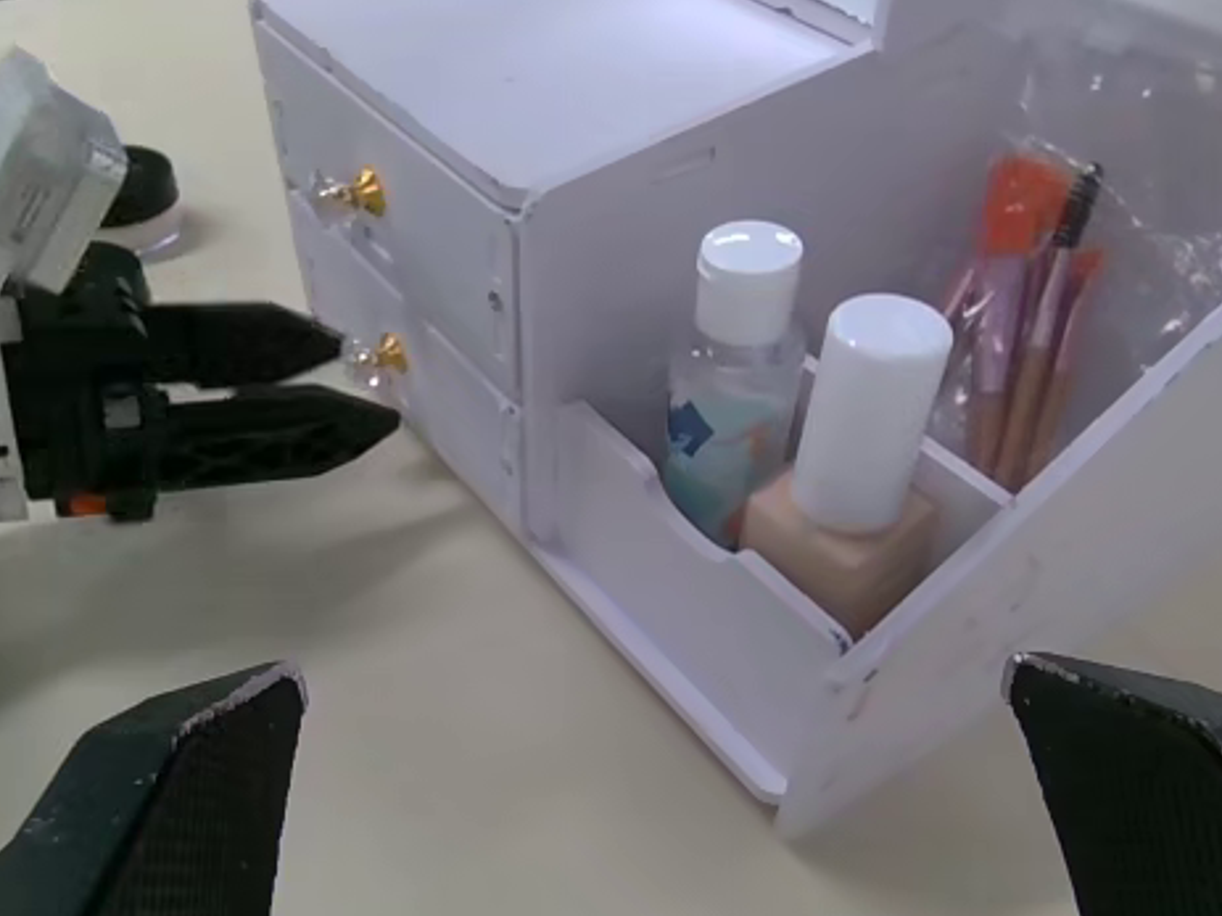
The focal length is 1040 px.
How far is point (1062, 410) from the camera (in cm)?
30.8
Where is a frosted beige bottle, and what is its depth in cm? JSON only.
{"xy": [843, 526], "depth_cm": 22.8}
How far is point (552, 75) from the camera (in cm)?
27.8
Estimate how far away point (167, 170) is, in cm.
44.6
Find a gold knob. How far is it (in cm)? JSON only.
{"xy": [362, 196], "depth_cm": 29.4}
